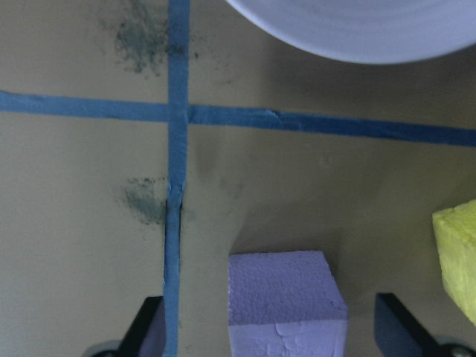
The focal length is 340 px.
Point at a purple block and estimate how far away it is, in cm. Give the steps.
Pixel: (286, 300)
Endpoints: (228, 303), (344, 303)
Span in pixels = 344 − 228 = 116 px
Actual span ≈ 5.7 cm
Depth = focal length × actual span / span in pixels = 340 × 5.7 / 116 = 16.7 cm
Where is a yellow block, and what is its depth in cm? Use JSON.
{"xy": [458, 256], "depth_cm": 19.0}
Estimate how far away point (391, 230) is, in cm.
21.1
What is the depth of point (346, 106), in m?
0.182
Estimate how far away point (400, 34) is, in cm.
15.3
